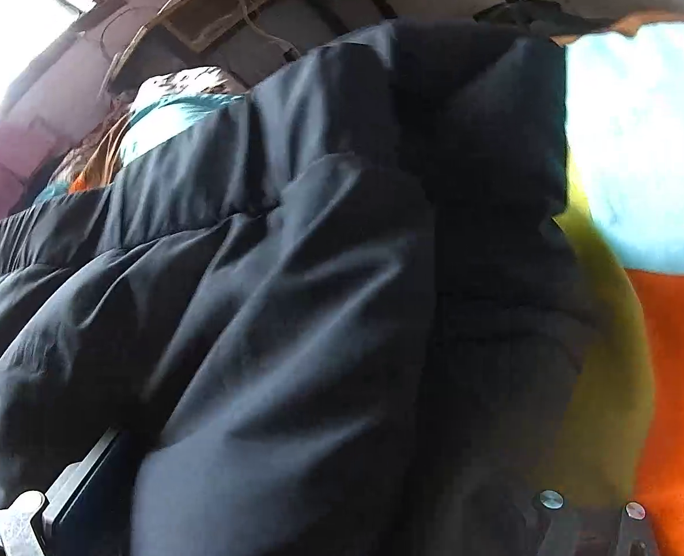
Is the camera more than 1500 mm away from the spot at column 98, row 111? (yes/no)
No
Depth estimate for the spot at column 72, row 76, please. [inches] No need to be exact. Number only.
29
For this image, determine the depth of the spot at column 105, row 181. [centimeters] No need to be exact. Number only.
51
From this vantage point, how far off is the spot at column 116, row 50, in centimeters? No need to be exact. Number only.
82
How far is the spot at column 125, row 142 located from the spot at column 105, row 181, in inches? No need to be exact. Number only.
4
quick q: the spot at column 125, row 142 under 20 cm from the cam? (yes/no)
No
